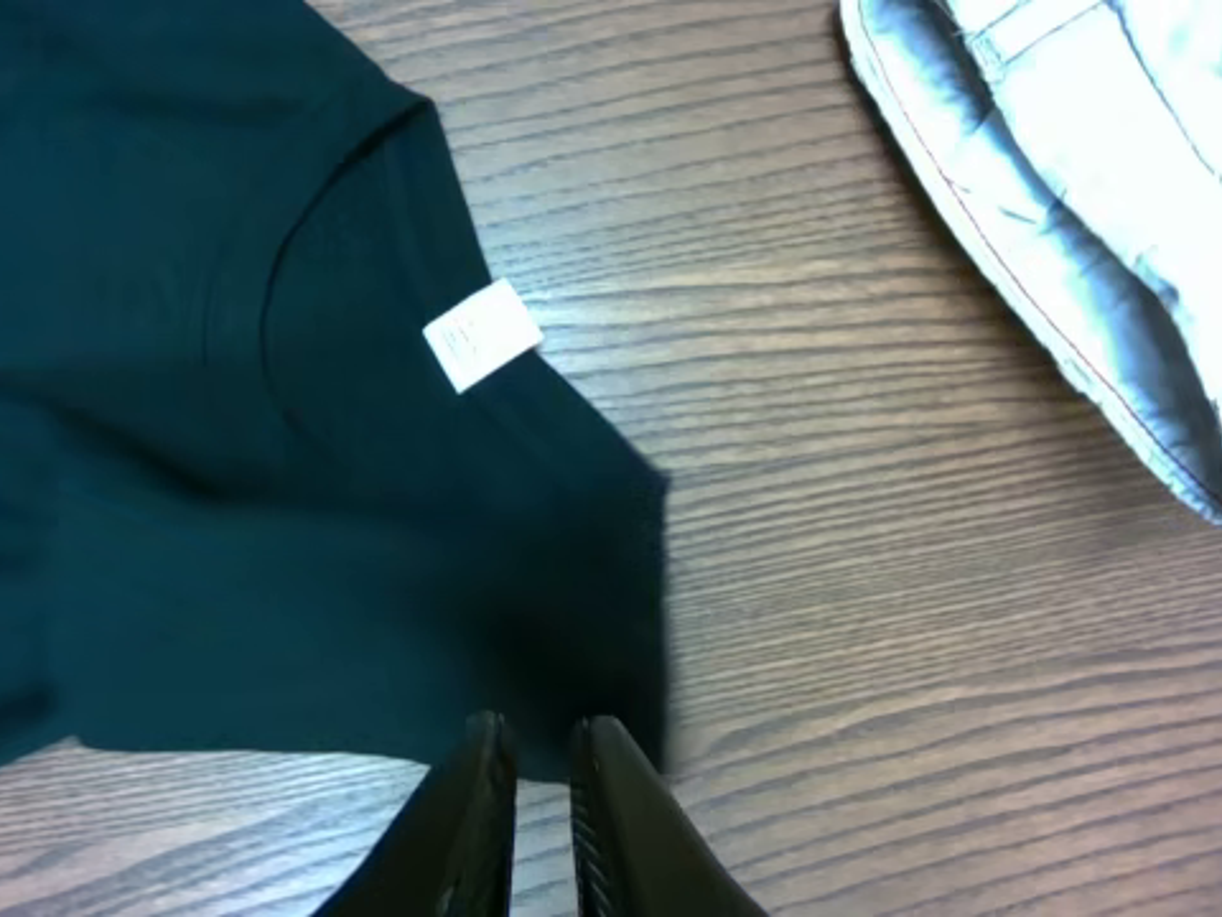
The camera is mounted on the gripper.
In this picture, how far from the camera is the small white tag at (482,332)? Around 29.8 cm.
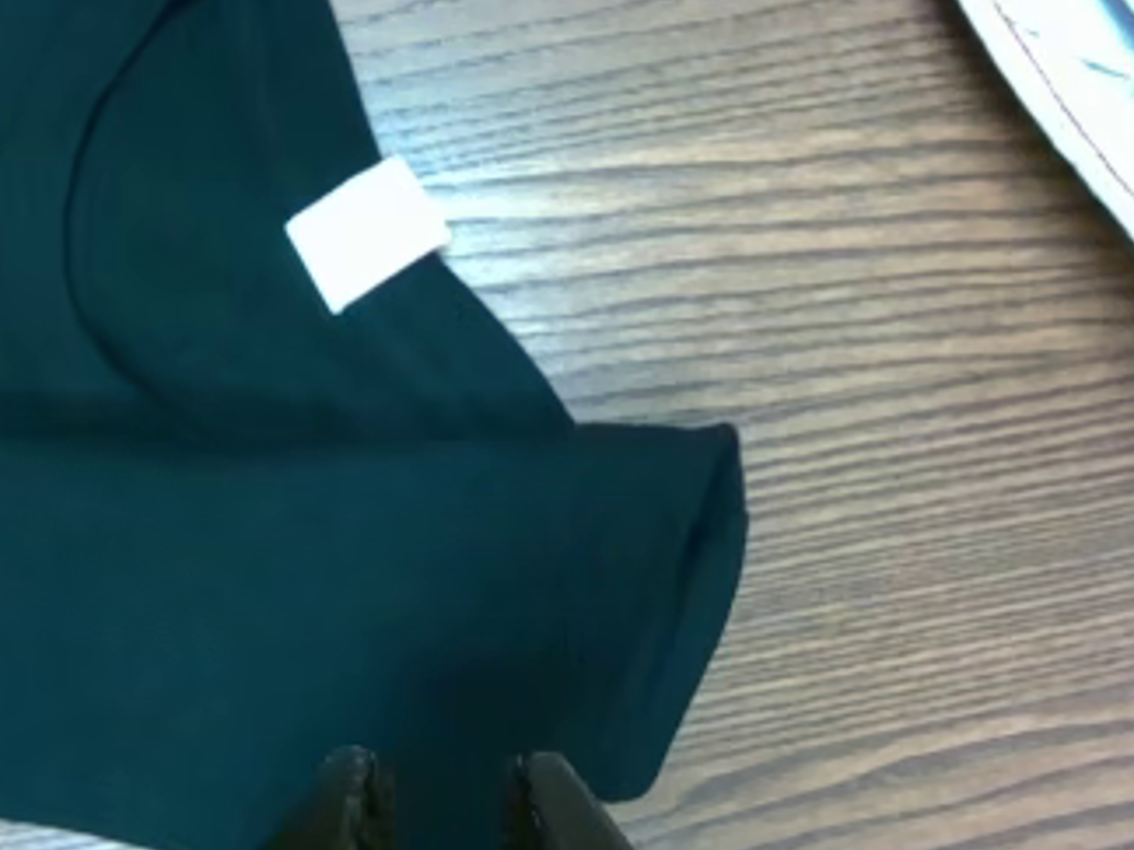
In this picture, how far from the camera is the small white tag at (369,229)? Around 29.8 cm.
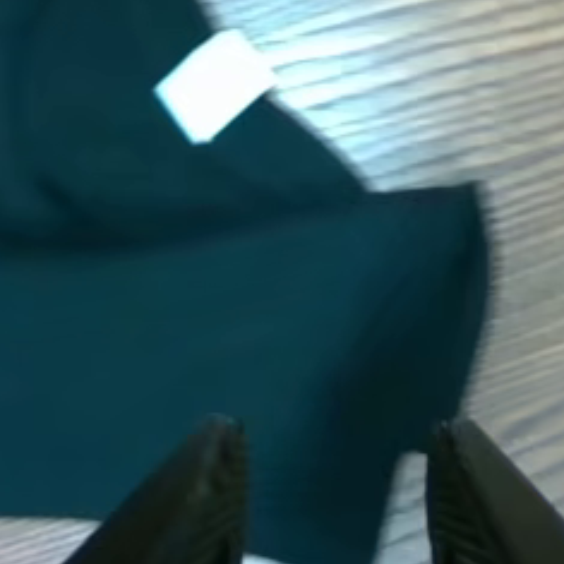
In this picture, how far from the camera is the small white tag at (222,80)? Around 29.7 cm.
